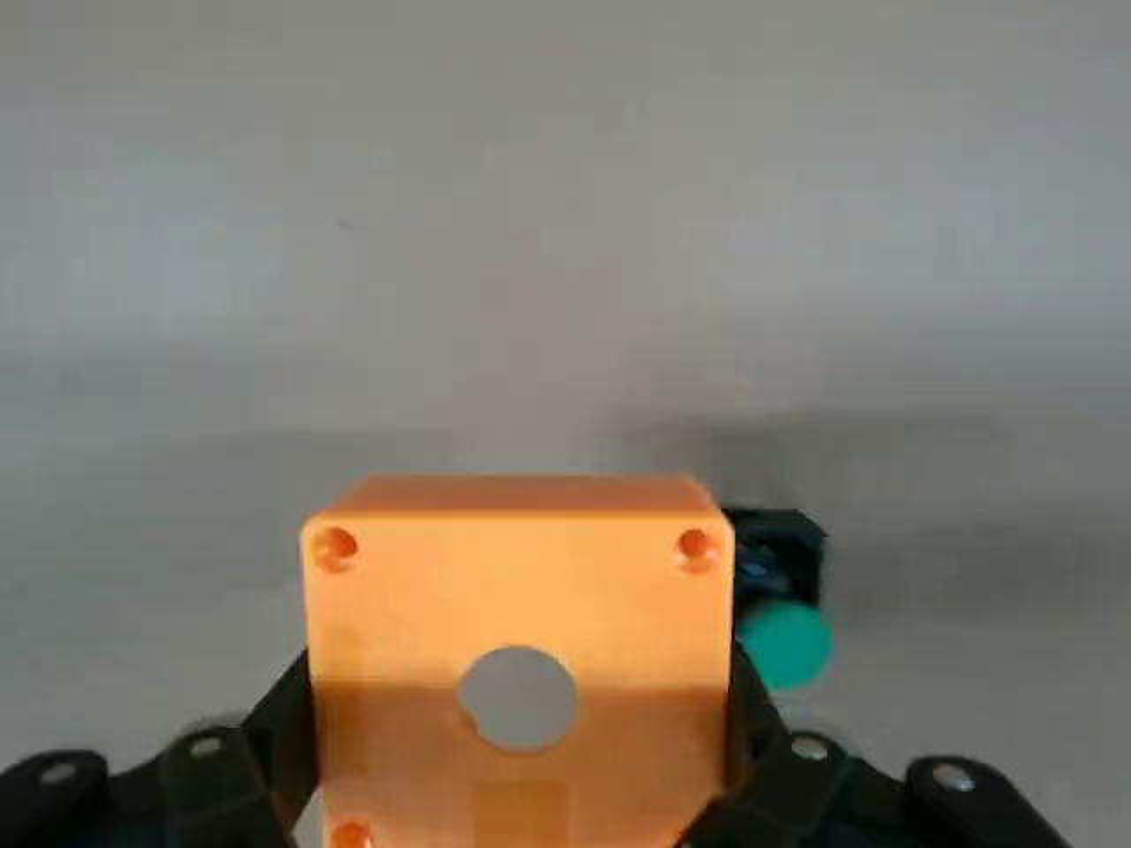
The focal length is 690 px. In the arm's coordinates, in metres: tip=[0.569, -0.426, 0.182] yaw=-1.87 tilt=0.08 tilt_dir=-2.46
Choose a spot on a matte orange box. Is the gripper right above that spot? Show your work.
Matte orange box: at (522, 610)
Where the gripper would land: (532, 656)
Offset right in the picture ≈ -0.001 m
Offset up in the picture ≈ 0.025 m
Picture right, in the arm's axes = (cos(yaw), sin(yaw)) = (cos(-1.87), sin(-1.87)) = (-0.295, -0.956)
Picture up, in the arm's axes = (-sin(yaw), cos(yaw)) = (0.956, -0.295)
Move = offset right · picture right + offset up · picture up = -0.001 · (-0.295, -0.956) + 0.025 · (0.956, -0.295) = (0.024, -0.006) m
New position = tip + move = (0.569, -0.426) + (0.024, -0.006) = (0.593, -0.432) m
Distance to move = √(0.024² + (-0.006)²) = 0.025 m
Lined up (within 0.02 m)? 0.025 ≥ 0.02, so no
